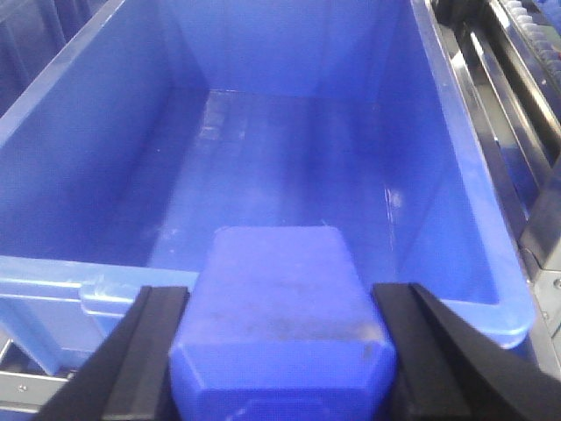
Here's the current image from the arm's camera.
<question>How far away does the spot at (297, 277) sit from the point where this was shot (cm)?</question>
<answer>about 9.3 cm</answer>
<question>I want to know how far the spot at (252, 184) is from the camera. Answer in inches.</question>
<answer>about 20.9 in</answer>
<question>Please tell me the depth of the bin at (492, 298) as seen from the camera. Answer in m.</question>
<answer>about 0.247 m</answer>
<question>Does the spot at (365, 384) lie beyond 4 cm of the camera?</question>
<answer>yes</answer>
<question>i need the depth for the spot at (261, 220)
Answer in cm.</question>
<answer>about 49.0 cm</answer>
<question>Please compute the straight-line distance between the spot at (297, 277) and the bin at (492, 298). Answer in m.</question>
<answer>about 0.196 m</answer>
